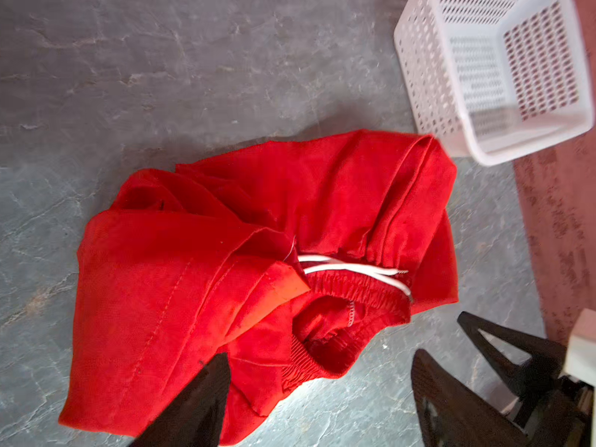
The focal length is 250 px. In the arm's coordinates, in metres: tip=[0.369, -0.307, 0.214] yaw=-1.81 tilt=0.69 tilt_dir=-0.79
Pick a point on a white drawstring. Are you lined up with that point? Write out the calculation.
White drawstring: at (376, 272)
Going straight down, the gripper lands at: (266, 314)
Gap right in the picture ≈ 0.128 m
Gap up in the picture ≈ 0.020 m
Picture right, in the arm's axes = (cos(yaw), sin(yaw)) = (cos(-1.81), sin(-1.81)) = (-0.237, -0.972)
Picture up, in the arm's axes = (-sin(yaw), cos(yaw)) = (0.972, -0.237)
Move = gap right · picture right + gap up · picture up = 0.128 · (-0.237, -0.972) + 0.020 · (0.972, -0.237) = (-0.011, -0.129) m
New position = tip + move = (0.369, -0.307) + (-0.011, -0.129) = (0.358, -0.436) m
Distance to move = √((-0.011)² + (-0.129)²) = 0.129 m
Lined up (within 0.02 m)? 0.129 ≥ 0.02, so no
